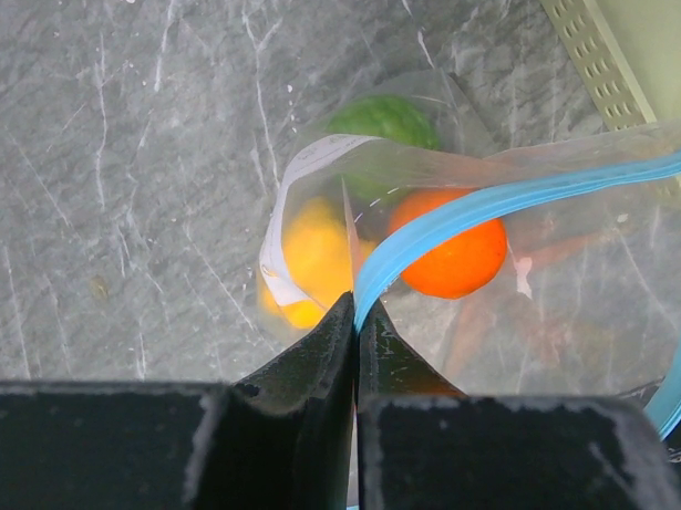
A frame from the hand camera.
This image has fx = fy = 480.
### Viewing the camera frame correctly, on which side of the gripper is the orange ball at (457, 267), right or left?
right

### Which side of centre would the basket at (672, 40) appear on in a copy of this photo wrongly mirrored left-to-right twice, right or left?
right

